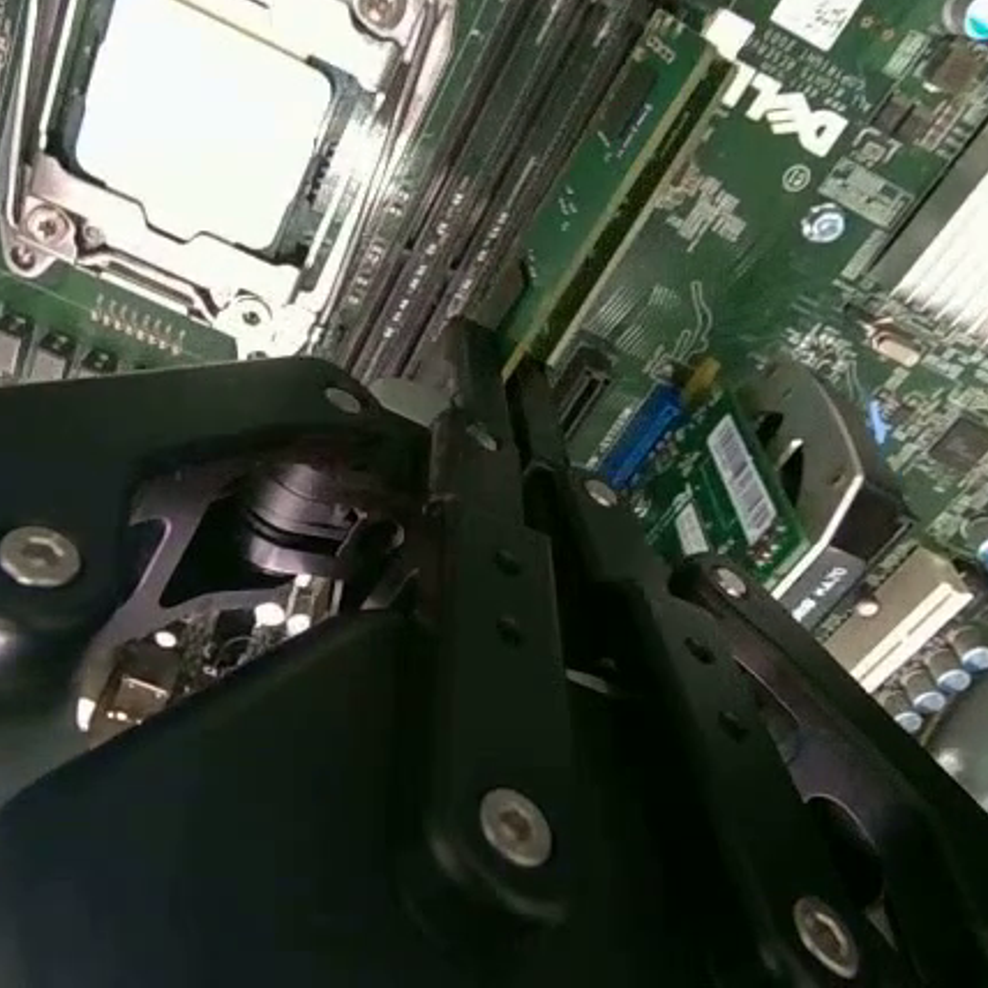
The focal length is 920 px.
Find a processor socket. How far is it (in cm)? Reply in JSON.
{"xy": [229, 75], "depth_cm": 17.3}
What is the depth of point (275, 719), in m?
0.074
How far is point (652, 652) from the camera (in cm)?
9.4
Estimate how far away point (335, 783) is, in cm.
7.1
